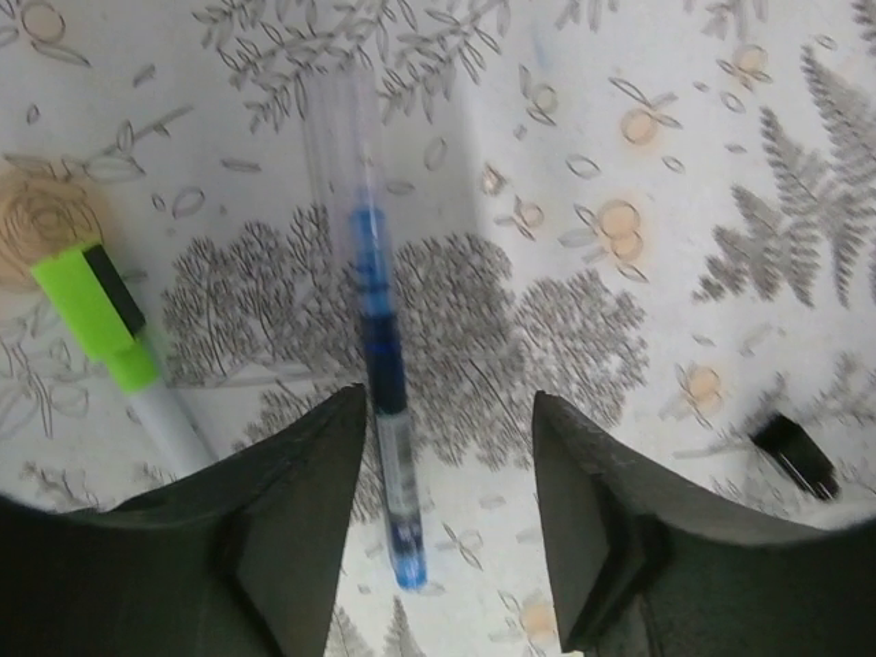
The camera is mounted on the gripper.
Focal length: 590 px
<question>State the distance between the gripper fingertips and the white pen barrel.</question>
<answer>7.0 centimetres</answer>
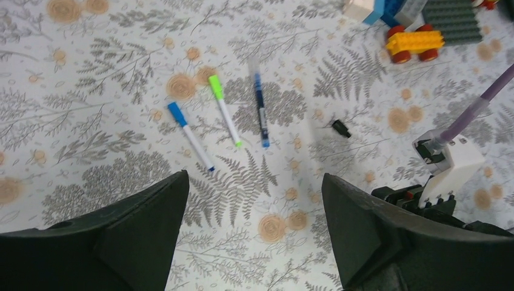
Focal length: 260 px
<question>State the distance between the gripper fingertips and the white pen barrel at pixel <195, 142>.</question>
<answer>22.1 centimetres</answer>
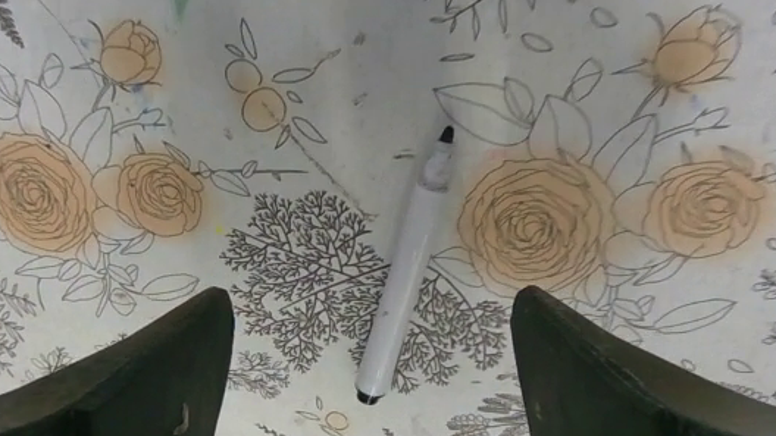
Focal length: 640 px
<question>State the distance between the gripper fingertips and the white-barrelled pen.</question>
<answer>2.7 centimetres</answer>
